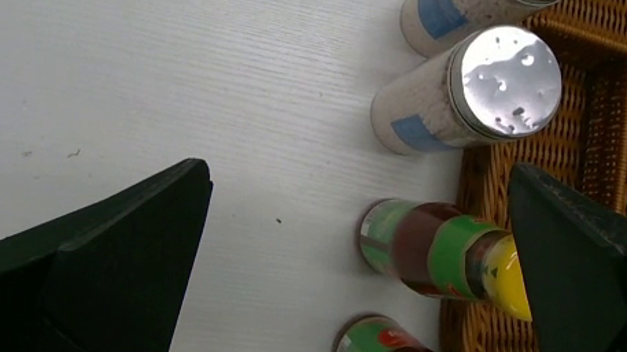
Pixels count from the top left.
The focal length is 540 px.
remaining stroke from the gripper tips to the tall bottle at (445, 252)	2.7 centimeters
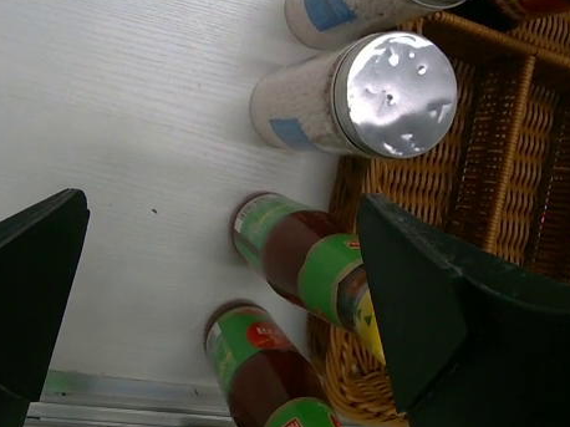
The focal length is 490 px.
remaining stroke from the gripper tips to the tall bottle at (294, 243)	3.8 centimeters
